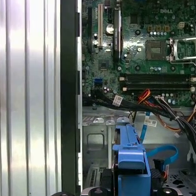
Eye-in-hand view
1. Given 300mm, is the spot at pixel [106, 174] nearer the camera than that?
yes
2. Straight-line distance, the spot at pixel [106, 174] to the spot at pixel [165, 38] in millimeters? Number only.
350
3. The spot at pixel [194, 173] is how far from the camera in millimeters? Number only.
406
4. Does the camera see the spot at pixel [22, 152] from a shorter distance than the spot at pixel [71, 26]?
no
